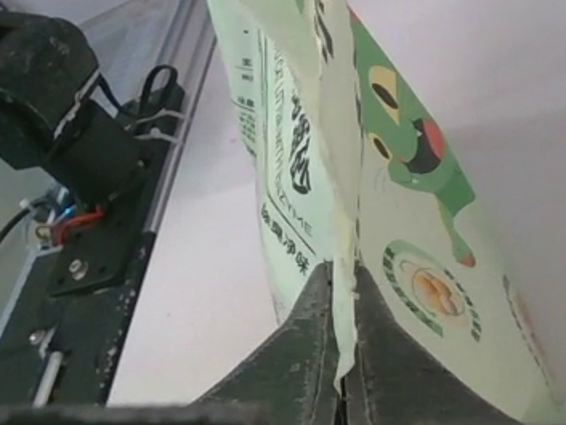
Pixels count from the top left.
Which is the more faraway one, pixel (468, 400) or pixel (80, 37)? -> pixel (80, 37)
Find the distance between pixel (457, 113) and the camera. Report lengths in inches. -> 16.2
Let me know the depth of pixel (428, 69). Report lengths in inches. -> 17.7
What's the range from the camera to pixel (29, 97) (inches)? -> 17.6
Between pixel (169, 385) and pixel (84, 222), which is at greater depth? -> pixel (84, 222)
